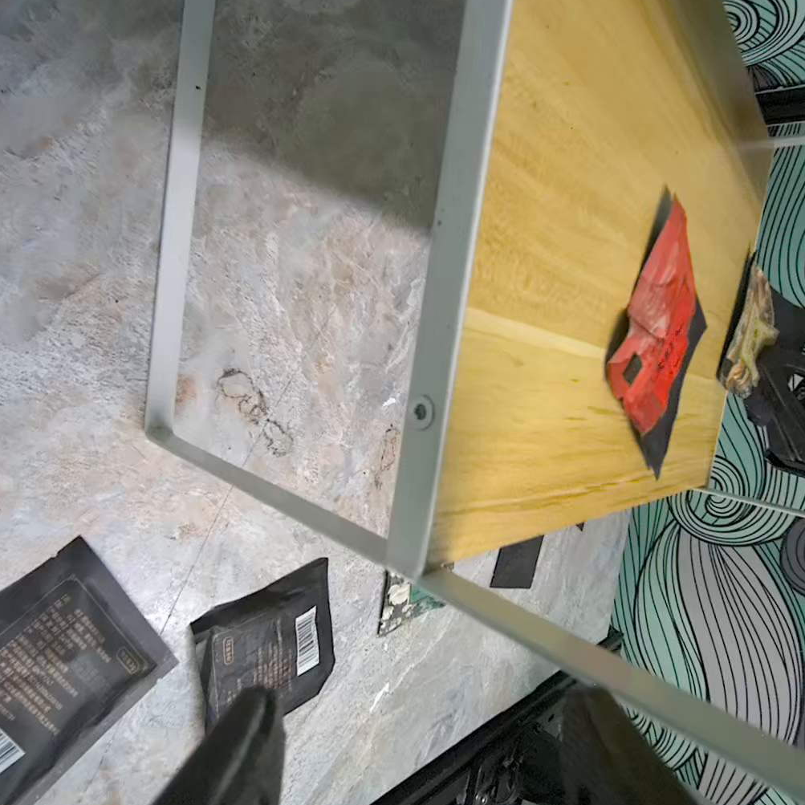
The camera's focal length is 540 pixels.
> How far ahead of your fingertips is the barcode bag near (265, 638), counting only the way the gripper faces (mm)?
147 mm
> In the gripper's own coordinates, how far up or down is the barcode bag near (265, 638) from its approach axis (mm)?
148 mm down
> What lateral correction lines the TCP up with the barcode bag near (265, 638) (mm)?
86 mm left
